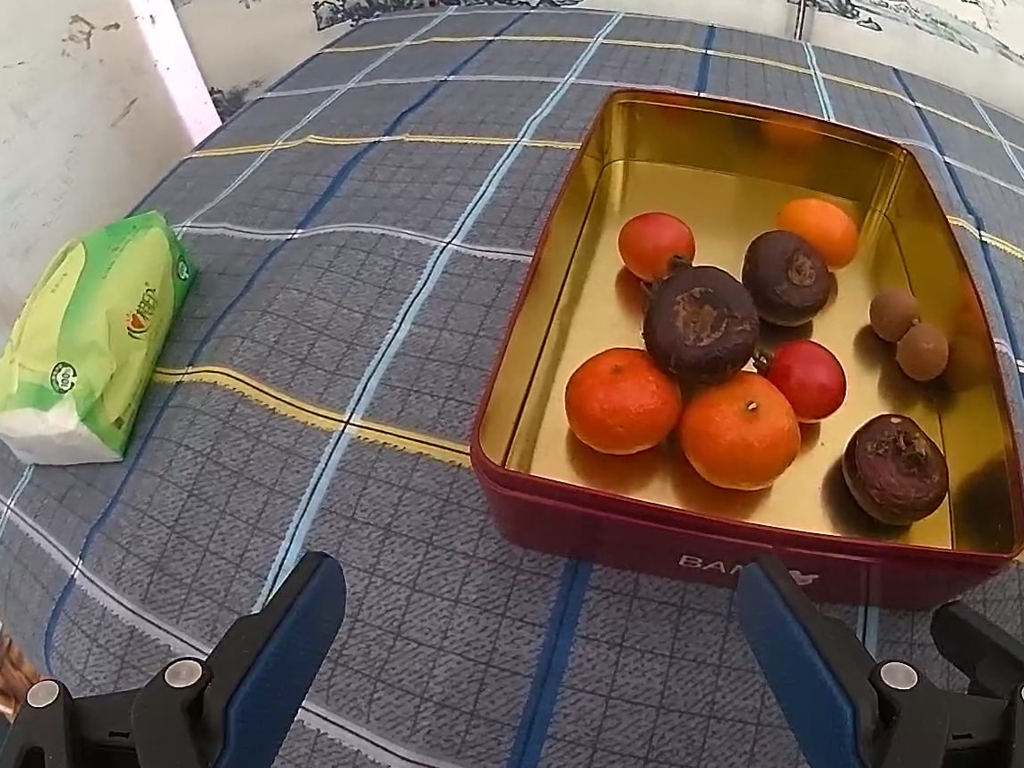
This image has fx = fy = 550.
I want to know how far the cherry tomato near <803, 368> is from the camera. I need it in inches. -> The camera sees the cherry tomato near <803, 368> at a depth of 7.1 in.
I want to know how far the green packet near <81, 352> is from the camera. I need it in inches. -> The camera sees the green packet near <81, 352> at a depth of 7.6 in.
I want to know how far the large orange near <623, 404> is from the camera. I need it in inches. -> The camera sees the large orange near <623, 404> at a depth of 6.8 in.
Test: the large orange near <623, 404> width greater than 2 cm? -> Yes
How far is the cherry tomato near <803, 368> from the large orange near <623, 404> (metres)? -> From the cherry tomato near <803, 368> to the large orange near <623, 404> it is 0.070 m.
